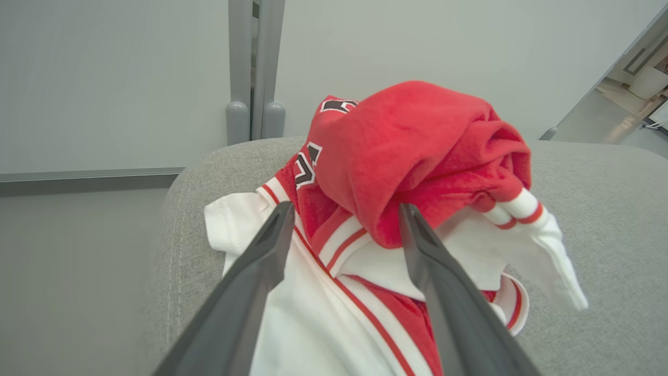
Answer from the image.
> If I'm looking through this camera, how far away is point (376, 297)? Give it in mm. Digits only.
151
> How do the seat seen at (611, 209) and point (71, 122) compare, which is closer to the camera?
seat seen at (611, 209)
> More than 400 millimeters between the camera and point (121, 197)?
yes
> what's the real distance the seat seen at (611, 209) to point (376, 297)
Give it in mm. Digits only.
377
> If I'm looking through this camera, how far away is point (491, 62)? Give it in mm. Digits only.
615
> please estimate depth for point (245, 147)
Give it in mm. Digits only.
272
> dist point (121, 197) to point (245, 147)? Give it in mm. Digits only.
457
